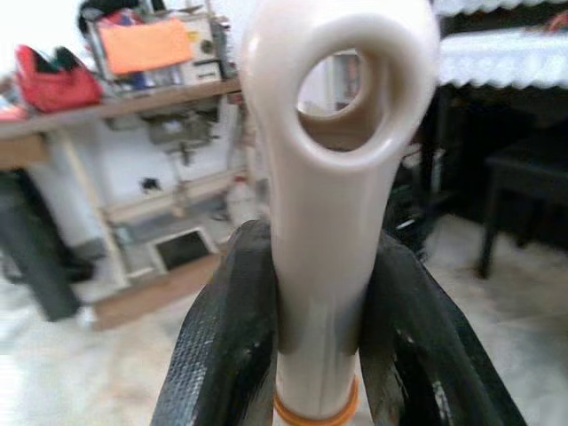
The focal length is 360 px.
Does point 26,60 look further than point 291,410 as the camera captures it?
Yes

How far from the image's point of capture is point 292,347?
7.9 centimetres

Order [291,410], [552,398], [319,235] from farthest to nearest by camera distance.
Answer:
[552,398], [291,410], [319,235]

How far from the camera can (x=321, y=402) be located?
8.8cm

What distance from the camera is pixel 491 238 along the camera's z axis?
1.10 metres

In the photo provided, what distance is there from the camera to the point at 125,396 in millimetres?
944

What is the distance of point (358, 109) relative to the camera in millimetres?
65

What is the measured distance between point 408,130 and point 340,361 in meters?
0.05

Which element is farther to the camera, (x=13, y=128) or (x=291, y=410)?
(x=13, y=128)

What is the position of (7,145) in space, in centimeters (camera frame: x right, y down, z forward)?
(-76.8, -17.7, 97.3)

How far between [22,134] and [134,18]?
24.93 inches

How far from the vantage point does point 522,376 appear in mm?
876

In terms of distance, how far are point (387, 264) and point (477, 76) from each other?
113.5 cm

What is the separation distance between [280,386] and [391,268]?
0.145 feet

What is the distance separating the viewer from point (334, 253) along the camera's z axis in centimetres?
6.4

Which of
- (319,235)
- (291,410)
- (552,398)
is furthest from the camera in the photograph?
(552,398)

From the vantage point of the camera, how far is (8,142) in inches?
38.31

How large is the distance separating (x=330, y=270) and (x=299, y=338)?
21mm

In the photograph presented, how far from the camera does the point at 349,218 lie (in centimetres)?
6.0

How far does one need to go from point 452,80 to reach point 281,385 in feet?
3.85

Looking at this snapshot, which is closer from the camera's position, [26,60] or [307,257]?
[307,257]

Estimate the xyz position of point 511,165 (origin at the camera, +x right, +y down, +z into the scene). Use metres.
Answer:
(0.592, -0.119, 0.956)

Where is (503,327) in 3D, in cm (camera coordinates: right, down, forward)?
(59.3, 32.4, 99.3)
